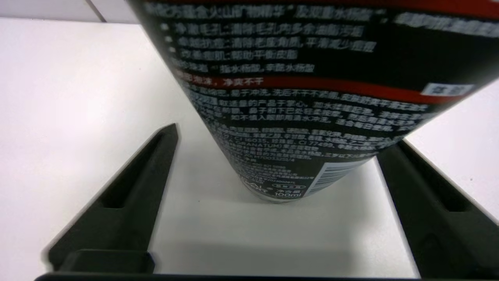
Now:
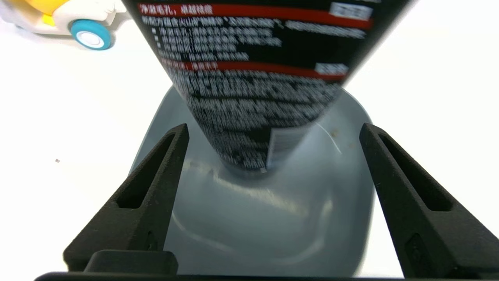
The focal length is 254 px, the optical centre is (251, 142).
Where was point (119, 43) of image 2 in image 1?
out of view
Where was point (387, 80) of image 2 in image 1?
out of view
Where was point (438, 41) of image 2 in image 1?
out of view
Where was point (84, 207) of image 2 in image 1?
out of view
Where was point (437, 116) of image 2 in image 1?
out of view
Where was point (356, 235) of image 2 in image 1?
out of view
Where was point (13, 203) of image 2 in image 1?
out of view
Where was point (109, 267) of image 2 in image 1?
on the gripper
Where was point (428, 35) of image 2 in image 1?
out of view
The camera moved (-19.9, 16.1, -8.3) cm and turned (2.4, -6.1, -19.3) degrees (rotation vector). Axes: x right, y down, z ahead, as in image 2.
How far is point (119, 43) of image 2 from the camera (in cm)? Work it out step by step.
Same point in image 1: out of view, so can't triangulate
Depth by eye ≈ 20.3 cm
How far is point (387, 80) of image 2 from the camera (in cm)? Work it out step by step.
Same point in image 1: out of view, so can't triangulate
Depth by eye ≈ 19.1 cm
